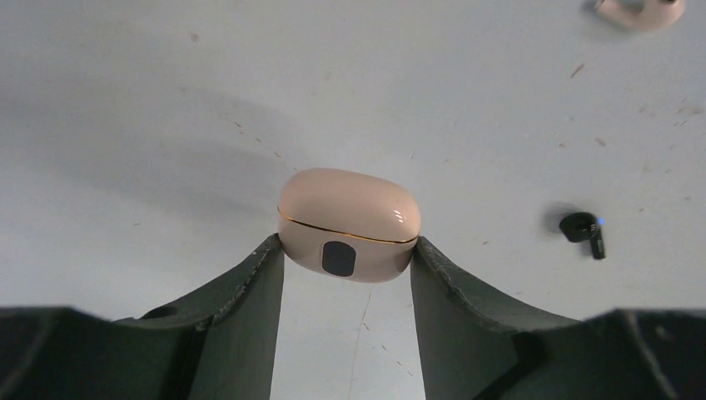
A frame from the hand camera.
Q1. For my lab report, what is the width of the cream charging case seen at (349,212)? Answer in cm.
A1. 5.1cm.

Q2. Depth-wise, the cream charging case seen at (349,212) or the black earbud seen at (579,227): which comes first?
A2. The cream charging case.

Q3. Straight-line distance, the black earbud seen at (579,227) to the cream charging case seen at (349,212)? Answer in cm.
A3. 13.4cm.

